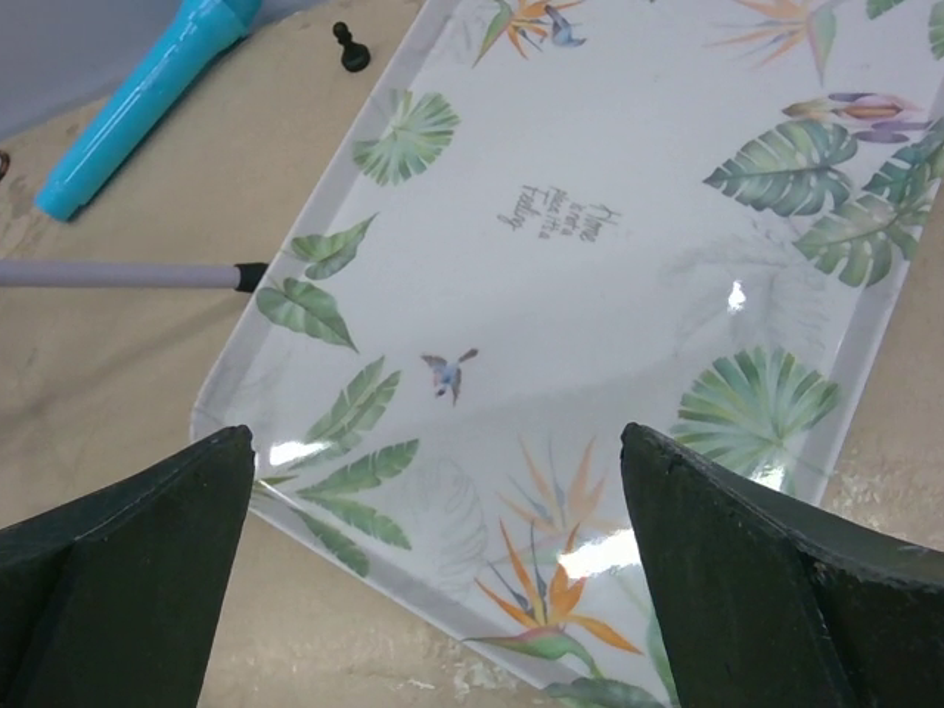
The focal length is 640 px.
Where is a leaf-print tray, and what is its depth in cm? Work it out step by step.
Position in the image: (602, 244)
Edges: (362, 109), (859, 394)
Size in pixels = √((859 - 362)² + (394 - 109)²) = 573 px
Actual size ≈ 31.5 cm
Depth = focal length · actual size / size in pixels = 640 · 31.5 / 573 = 35.2 cm
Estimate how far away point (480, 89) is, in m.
0.396
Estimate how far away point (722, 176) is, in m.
0.323
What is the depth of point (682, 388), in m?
0.295
